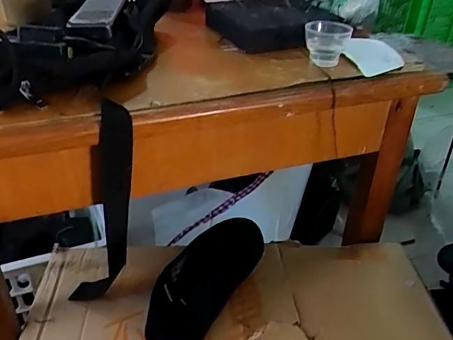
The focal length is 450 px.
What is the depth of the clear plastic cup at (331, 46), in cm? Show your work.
Edges: (304, 30), (353, 30)
Actual size ≈ 6.1 cm
Size in the image = 353 − 304 = 49 px
Distance from the camera = focal length × actual size ÷ size in the image = 450 × 6.1 ÷ 49 = 56.0 cm
